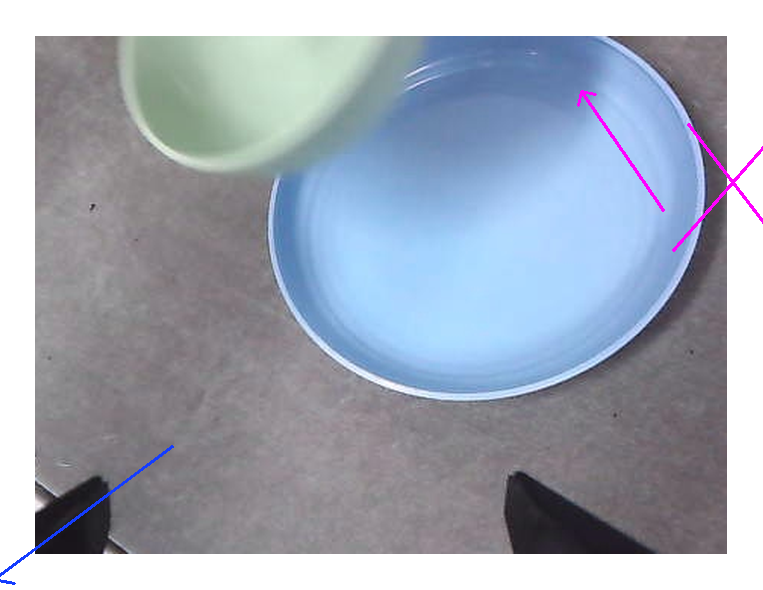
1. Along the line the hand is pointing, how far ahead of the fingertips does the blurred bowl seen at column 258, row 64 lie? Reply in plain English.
It's 26.7 cm.
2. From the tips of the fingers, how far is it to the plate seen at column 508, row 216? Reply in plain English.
Distance is 24.9 cm.
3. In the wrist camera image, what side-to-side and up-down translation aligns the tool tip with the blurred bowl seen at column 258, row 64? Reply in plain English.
Slide 2.5 cm left and 7.4 cm up.
